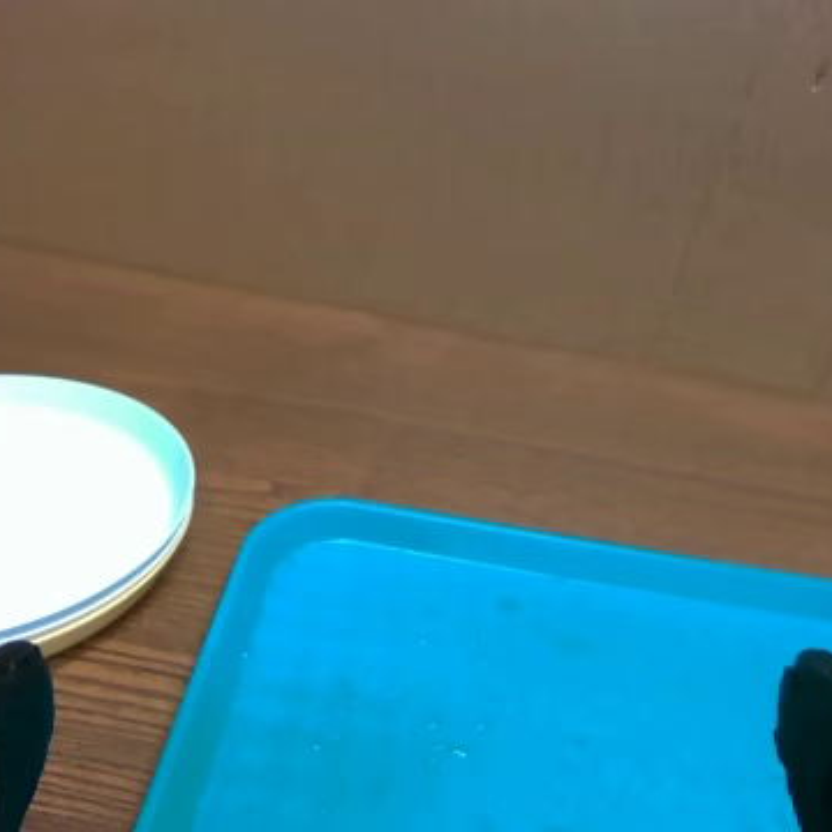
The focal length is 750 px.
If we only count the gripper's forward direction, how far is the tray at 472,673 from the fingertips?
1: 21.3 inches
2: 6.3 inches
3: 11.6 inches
2
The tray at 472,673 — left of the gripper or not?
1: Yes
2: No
2
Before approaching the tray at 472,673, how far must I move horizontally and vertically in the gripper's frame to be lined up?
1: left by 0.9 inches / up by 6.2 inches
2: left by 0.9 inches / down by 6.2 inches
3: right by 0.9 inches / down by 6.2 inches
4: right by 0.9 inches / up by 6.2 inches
3
